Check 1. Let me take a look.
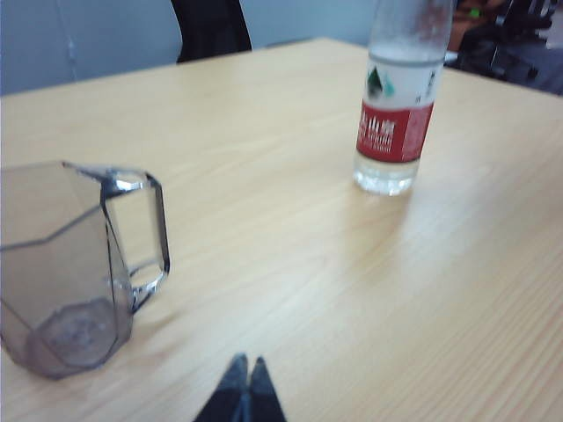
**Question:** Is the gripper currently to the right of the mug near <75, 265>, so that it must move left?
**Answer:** yes

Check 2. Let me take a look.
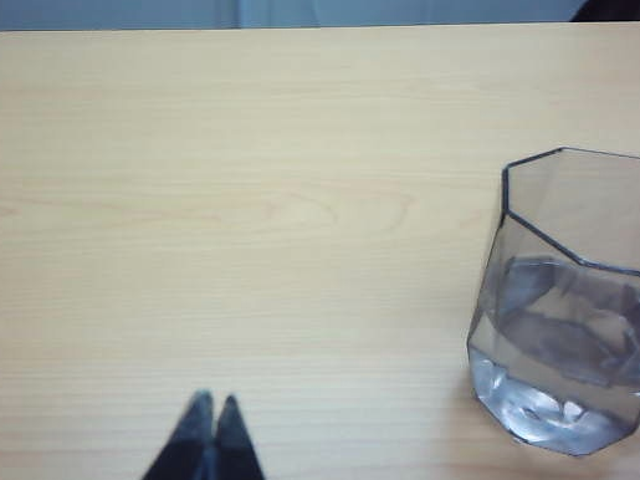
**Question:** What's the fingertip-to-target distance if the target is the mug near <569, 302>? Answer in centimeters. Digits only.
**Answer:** 14.0

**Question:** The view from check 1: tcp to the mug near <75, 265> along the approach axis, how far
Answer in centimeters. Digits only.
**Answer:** 8.6

